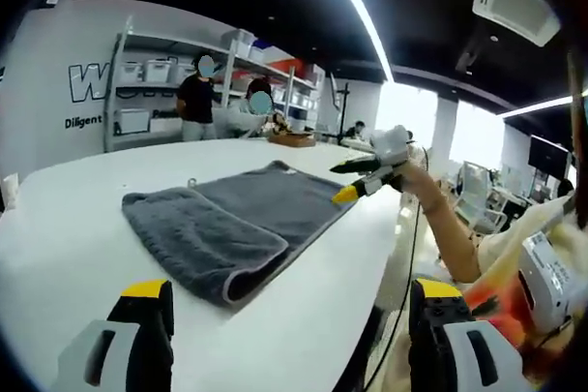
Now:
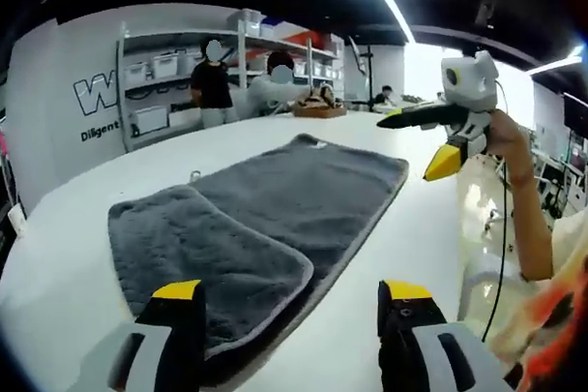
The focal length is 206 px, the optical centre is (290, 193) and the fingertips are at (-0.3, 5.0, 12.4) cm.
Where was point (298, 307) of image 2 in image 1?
[279, 262]
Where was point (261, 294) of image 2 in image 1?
[256, 253]
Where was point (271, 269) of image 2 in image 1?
[260, 242]
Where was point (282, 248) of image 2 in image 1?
[267, 232]
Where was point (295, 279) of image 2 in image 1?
[276, 247]
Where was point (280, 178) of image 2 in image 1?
[260, 193]
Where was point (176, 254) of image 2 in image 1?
[194, 231]
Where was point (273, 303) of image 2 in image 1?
[264, 257]
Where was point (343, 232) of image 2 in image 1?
[306, 229]
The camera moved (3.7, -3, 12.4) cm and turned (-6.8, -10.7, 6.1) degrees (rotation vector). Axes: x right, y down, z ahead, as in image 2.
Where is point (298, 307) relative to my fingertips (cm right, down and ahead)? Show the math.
In image 1: (279, 262)
Lens distortion: too large to triangulate
Depth by eye ≈ 14.5 cm
Right of the camera ≈ 0.6 cm
Down from the camera ≈ 9.0 cm
Offset = (right, down, depth) − fingertips = (0.6, 9.0, 14.5) − (-0.3, 5.0, 12.4) = (0.9, 4.0, 2.1) cm
Between the fingers? no
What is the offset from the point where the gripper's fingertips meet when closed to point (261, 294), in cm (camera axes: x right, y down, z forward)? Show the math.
In image 1: (256, 253)
Lens distortion: too large to triangulate
Depth by eye ≈ 14.5 cm
Right of the camera ≈ -2.2 cm
Down from the camera ≈ 7.9 cm
Offset = (right, down, depth) − fingertips = (-2.2, 7.9, 14.5) − (-0.3, 5.0, 12.4) = (-1.9, 2.9, 2.1) cm
Between the fingers? no
